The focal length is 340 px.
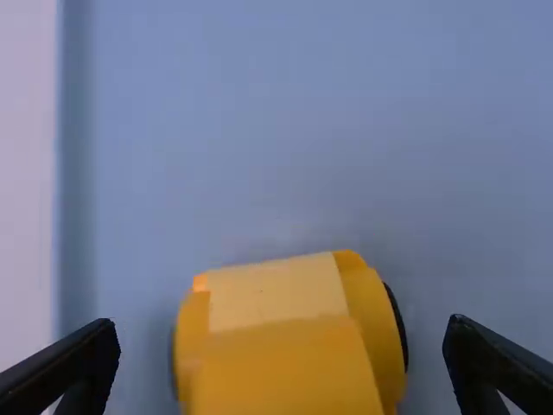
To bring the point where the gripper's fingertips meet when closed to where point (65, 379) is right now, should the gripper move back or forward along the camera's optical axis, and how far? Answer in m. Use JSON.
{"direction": "back", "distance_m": 0.022}

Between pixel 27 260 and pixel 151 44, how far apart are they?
10.1 cm

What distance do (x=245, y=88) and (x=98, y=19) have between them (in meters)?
0.078

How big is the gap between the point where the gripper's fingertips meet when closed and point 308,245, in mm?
37

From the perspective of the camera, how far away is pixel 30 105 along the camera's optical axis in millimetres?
146

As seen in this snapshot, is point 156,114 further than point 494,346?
Yes

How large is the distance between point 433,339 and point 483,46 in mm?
116

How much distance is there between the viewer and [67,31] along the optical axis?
0.505ft

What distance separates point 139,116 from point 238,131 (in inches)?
1.66

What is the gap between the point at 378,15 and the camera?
5.55 inches

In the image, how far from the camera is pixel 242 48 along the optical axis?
0.142 m

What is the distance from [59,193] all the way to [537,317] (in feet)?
0.598

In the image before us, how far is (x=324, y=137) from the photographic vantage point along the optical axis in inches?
5.13

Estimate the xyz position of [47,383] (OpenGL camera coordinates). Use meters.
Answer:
(-0.047, -0.035, -0.068)

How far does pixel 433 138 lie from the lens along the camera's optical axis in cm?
12.8

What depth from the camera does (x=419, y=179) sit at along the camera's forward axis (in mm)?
125

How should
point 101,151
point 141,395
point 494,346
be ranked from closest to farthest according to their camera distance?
point 494,346, point 141,395, point 101,151

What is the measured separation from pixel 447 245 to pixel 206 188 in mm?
90

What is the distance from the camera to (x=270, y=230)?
12.3 cm

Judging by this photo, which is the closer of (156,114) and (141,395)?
(141,395)

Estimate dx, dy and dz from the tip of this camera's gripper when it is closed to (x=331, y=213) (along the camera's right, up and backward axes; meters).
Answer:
(0.019, 0.034, -0.029)

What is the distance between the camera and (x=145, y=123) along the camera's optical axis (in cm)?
13.7

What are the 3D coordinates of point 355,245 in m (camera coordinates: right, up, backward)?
(0.028, -0.012, -0.121)

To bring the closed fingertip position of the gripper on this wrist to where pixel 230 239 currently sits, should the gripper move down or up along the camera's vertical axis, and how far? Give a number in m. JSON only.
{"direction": "up", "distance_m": 0.025}

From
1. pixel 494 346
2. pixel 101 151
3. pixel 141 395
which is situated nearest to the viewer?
pixel 494 346

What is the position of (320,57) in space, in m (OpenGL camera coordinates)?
(0.017, 0.063, -0.138)

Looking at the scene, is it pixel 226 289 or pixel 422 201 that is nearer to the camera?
pixel 226 289
